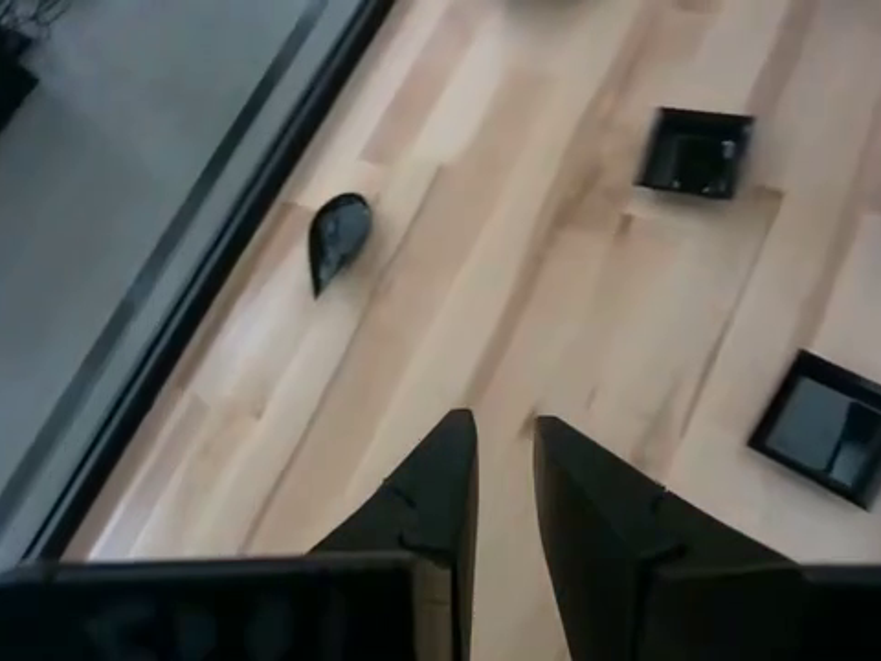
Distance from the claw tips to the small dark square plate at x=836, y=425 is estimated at 10.7 inches.
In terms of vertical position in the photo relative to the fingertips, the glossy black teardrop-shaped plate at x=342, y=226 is further up.
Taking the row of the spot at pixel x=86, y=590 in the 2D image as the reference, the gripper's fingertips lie above it.
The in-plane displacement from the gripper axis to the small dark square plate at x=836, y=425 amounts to 7.4 inches right and 3.6 inches down.
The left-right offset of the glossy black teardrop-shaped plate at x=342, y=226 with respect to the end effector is 3.8 inches left.
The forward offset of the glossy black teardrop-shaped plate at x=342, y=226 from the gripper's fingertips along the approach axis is 13.9 inches.
